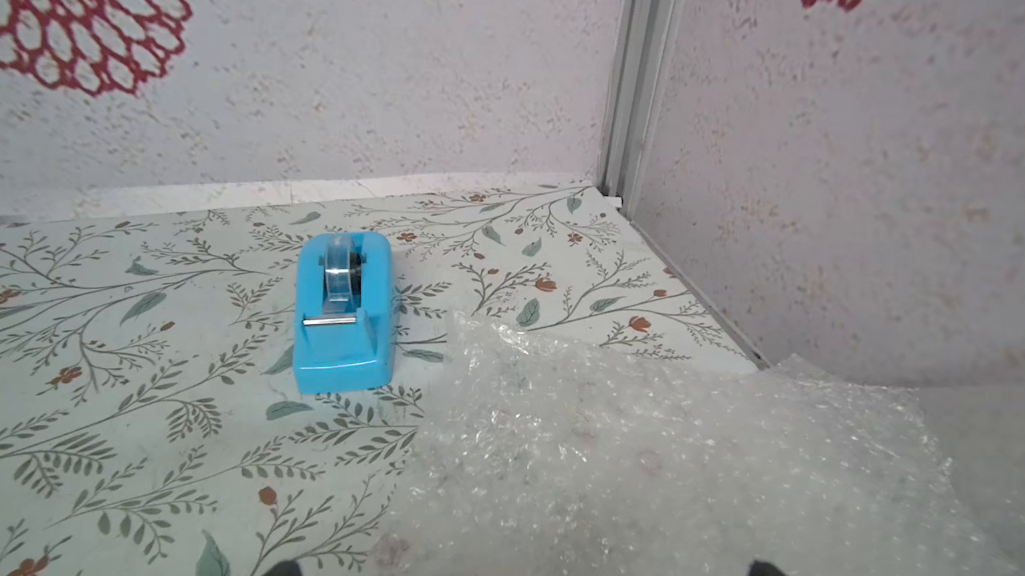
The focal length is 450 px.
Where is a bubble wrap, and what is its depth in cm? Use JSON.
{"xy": [604, 478], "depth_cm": 22.0}
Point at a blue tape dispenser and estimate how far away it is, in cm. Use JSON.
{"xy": [345, 324], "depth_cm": 23.1}
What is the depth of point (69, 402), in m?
0.236
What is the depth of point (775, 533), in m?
0.204
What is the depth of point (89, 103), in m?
0.360
